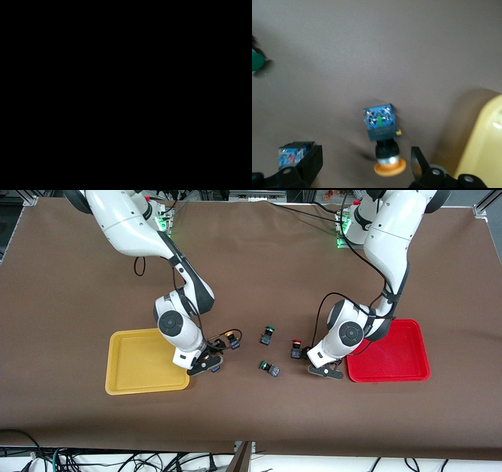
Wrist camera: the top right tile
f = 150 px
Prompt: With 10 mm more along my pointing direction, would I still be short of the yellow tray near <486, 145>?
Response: Yes

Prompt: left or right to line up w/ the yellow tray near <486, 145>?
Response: Right

